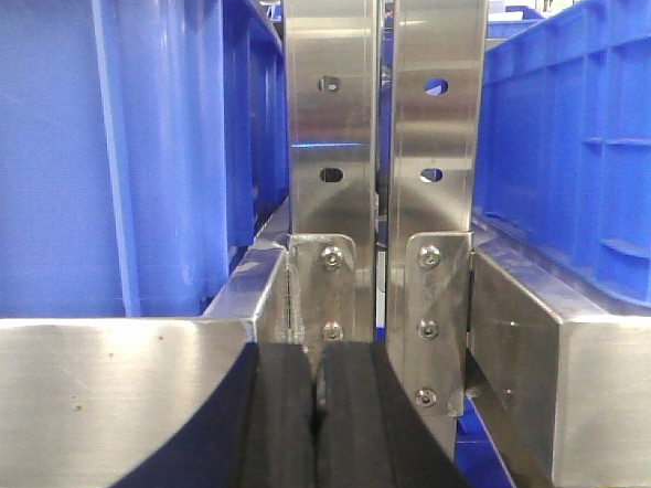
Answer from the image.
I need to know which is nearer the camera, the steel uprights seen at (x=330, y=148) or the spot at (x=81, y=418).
the spot at (x=81, y=418)

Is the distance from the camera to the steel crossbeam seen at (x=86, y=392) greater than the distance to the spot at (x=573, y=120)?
no

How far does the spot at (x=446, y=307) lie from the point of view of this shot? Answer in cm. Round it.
approximately 35 cm

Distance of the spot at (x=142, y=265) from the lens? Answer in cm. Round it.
approximately 25 cm

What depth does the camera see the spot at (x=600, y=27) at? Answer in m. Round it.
approximately 0.30 m

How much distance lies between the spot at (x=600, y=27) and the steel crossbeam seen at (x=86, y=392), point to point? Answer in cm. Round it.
approximately 31 cm

